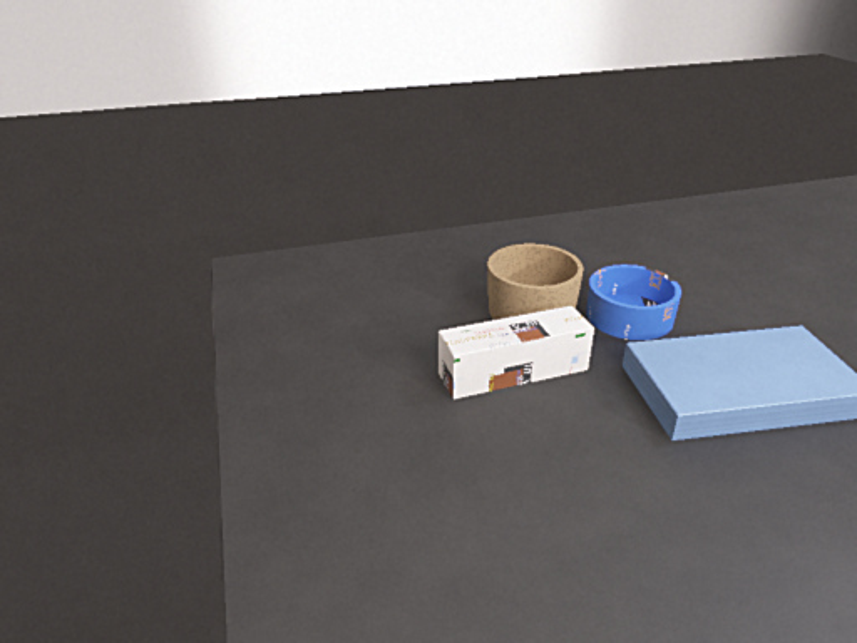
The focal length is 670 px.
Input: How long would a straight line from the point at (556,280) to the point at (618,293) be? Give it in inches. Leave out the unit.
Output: 2.3
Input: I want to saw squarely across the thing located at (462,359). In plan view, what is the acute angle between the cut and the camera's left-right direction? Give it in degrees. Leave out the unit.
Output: 72
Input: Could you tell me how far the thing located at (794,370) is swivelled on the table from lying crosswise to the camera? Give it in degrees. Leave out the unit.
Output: 9
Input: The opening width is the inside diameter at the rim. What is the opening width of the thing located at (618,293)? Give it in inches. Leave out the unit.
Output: 2.6
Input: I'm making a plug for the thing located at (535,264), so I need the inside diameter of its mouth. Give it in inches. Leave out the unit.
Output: 2.8
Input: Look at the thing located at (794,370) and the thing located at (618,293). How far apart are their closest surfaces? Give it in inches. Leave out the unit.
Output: 1.2
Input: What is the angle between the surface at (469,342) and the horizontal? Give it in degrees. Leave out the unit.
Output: 1
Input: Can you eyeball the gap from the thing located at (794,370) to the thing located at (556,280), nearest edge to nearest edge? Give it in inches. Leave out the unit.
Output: 2.5
